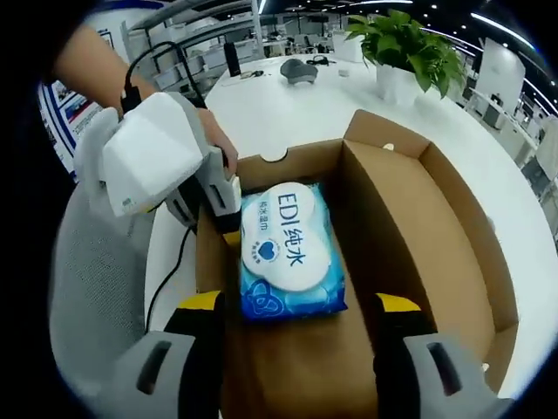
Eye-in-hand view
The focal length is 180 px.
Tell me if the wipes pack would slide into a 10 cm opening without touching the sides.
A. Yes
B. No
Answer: A
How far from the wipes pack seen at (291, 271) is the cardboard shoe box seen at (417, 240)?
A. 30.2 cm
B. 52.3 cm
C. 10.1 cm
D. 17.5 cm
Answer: C
